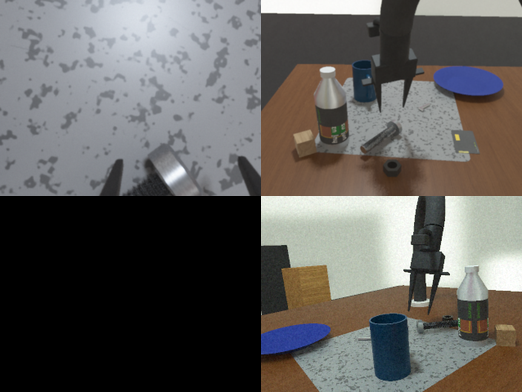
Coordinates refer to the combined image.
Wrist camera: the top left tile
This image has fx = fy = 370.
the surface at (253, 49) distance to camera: 24 cm
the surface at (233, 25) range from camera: 24 cm
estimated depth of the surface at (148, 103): 24 cm
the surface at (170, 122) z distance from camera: 24 cm
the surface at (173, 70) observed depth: 24 cm
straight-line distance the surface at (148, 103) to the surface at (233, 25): 8 cm
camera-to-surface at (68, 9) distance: 24 cm
